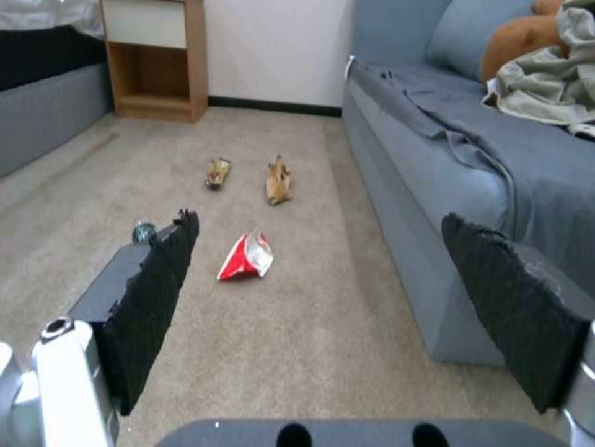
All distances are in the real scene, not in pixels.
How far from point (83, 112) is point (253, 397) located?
1.35 metres

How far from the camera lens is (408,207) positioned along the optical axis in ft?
2.31

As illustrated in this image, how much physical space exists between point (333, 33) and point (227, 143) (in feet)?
2.65

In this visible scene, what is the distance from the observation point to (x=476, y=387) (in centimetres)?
54.5

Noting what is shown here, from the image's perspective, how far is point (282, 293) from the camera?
68.6cm

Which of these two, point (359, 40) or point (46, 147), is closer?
point (46, 147)

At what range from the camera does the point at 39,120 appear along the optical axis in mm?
1098

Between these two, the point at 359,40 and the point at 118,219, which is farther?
the point at 359,40

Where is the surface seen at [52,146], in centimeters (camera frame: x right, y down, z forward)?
(-94.8, -22.7, 115.3)

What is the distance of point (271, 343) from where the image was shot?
22.92 inches

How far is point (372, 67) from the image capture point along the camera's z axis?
3.650ft

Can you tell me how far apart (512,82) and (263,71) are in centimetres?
132.1

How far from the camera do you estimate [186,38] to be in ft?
4.64

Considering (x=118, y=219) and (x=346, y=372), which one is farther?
(x=118, y=219)

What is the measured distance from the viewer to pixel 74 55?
4.281 feet

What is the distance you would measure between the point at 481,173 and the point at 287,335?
1.309 ft

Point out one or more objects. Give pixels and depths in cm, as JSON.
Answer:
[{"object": "red-white wrapper", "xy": [247, 256], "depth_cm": 71.5}, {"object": "gold-brown wrapper", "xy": [217, 173], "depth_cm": 108.8}]

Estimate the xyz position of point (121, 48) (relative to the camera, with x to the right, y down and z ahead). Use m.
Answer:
(-0.885, -0.664, 1.500)
